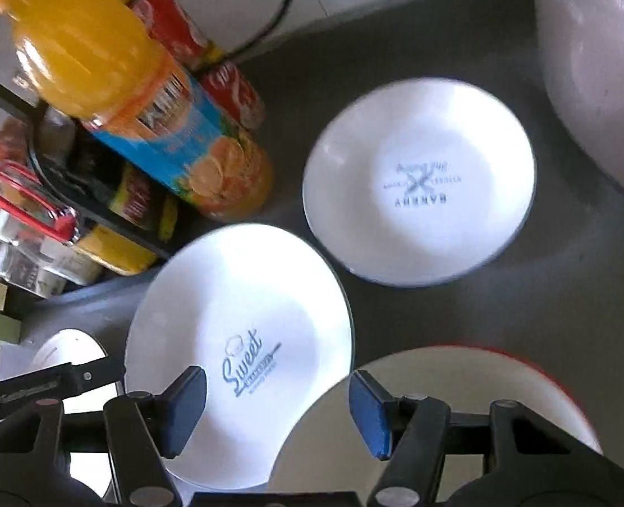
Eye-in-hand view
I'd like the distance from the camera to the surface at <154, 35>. Around 0.314 metres
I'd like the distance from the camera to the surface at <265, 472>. Around 0.263 metres
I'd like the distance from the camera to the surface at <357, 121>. Around 0.349 metres
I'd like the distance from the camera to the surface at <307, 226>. Around 0.363 metres
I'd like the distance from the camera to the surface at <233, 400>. Around 0.322 metres
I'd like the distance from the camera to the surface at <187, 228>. Around 0.414 metres
